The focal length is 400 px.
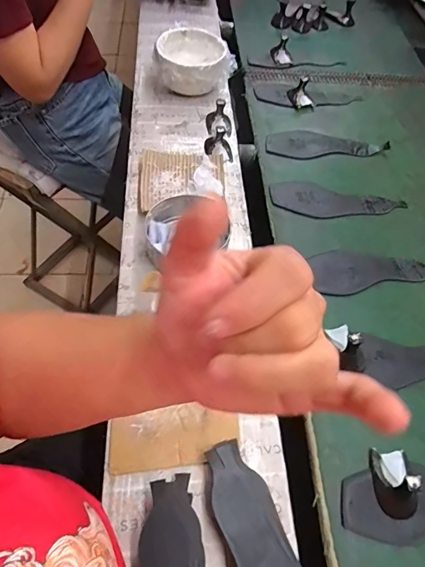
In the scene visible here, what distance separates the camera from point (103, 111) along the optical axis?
34.04 inches

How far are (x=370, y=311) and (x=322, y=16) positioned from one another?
2.925 feet

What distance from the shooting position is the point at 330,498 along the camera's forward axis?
0.45m

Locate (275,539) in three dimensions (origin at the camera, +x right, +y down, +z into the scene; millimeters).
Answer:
(59, 240, 370)

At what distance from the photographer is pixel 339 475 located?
46.0cm

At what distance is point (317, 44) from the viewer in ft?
3.31

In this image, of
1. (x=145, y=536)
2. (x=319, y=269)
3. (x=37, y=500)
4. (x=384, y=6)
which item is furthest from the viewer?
(x=384, y=6)

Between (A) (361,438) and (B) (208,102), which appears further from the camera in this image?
(B) (208,102)

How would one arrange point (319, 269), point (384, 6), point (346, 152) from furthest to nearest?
point (384, 6)
point (346, 152)
point (319, 269)

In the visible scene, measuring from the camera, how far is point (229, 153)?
2.334 feet

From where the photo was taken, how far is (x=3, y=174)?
89.7 centimetres

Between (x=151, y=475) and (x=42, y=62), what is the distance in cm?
64.8

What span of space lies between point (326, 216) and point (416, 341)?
24.6cm

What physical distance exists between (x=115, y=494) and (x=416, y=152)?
791mm

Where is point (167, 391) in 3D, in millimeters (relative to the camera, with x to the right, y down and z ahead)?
(-26, 63, 230)

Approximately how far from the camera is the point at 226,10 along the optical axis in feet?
3.52

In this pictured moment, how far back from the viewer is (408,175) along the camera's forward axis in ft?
2.44

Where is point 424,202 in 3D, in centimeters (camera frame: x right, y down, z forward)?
(38.1, -14.6, 71.1)

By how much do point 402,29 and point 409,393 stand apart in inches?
41.36

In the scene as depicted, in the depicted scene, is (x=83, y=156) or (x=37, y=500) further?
(x=83, y=156)

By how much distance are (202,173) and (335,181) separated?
0.822 feet

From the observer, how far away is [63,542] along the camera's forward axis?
0.22 metres

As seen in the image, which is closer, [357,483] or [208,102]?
[357,483]
